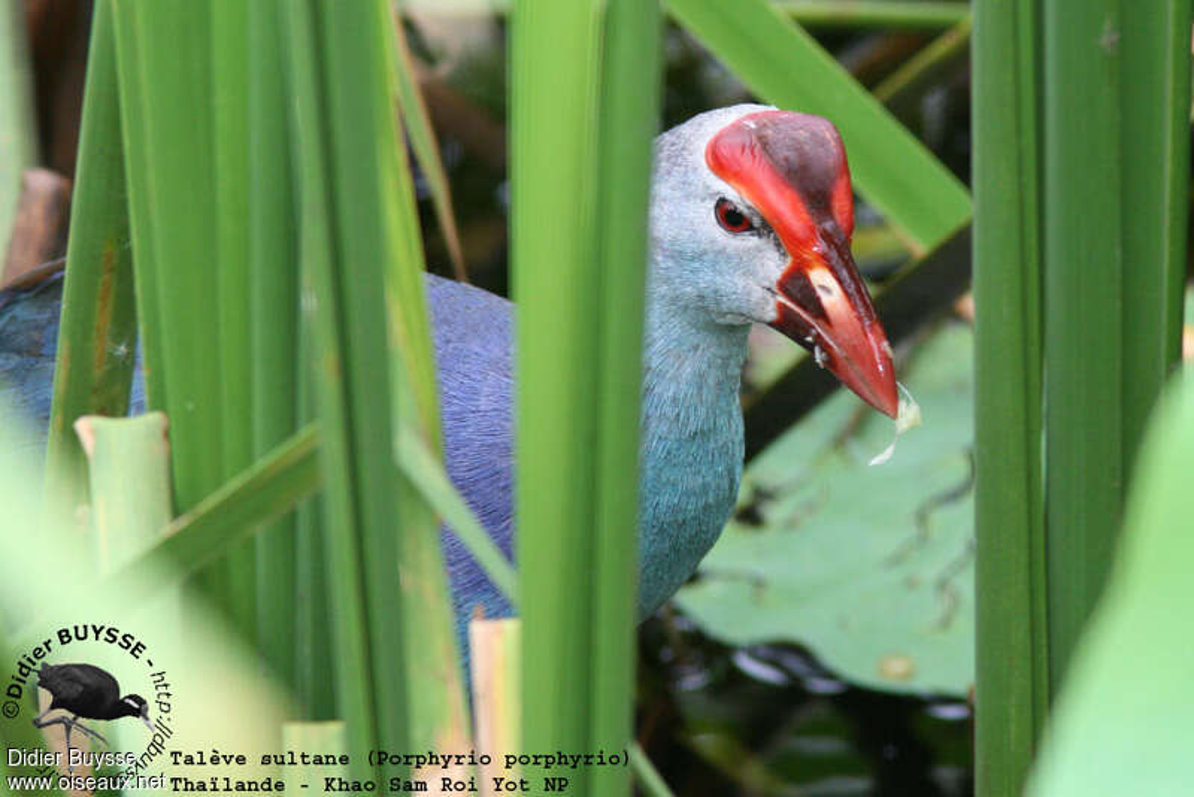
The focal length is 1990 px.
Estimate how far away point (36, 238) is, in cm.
49.7
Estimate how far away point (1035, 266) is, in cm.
26.5
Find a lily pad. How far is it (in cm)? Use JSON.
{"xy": [860, 539], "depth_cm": 53.0}
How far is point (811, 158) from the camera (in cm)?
34.4
